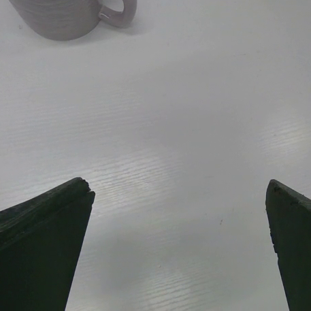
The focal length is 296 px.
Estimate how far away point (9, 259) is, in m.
0.082
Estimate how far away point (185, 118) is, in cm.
33.8
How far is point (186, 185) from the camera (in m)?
0.323
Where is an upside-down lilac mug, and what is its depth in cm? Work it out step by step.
Location: (67, 7)
Edge pixels: (18, 13), (135, 13)
Apparent span = 135 - 18 = 117 px
Physical span ≈ 11.6 cm
Depth = focal length * physical span / apparent span = 296 * 11.6 / 117 = 29.3 cm
